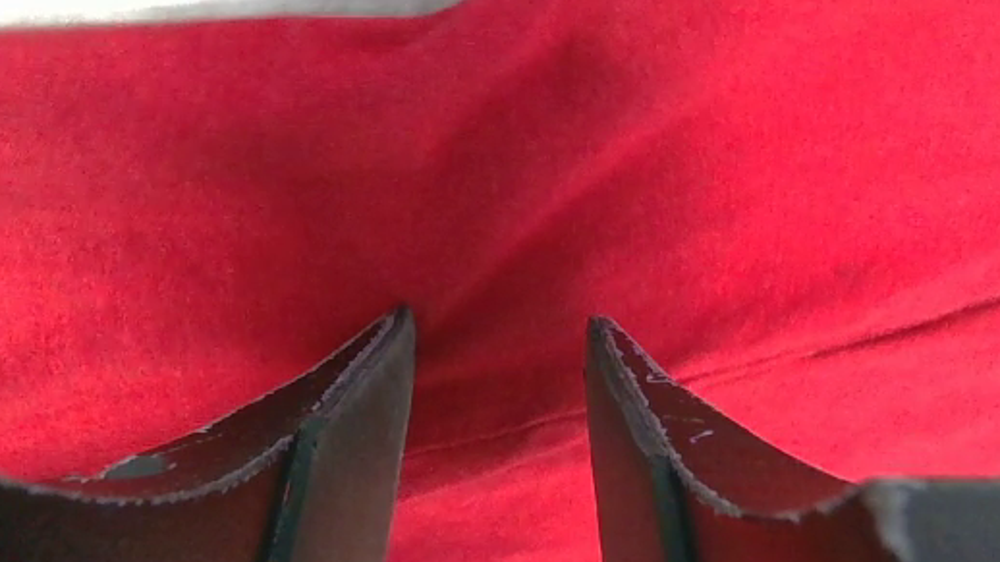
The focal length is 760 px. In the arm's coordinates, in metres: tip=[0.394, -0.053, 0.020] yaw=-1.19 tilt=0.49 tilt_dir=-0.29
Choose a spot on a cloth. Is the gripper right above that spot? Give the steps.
Cloth: at (831, 153)
Where the gripper would land: (484, 306)
Gap right in the picture ~ 0.074 m
Gap up in the picture ~ 0.027 m
Picture right, in the arm's axes = (cos(yaw), sin(yaw)) = (cos(-1.19), sin(-1.19)) = (0.372, -0.928)
Picture up, in the arm's axes = (-sin(yaw), cos(yaw)) = (0.928, 0.372)
Move = gap right * picture right + gap up * picture up = 0.074 * (0.372, -0.928) + 0.027 * (0.928, 0.372) = (0.053, -0.059) m
Target = tip + move = (0.394, -0.053) + (0.053, -0.059) = (0.447, -0.112) m
Distance to move = sqrt(0.053**2 + (-0.059)**2) = 0.079 m
Lined up (within 0.02 m)? 0.079 >= 0.02, so no
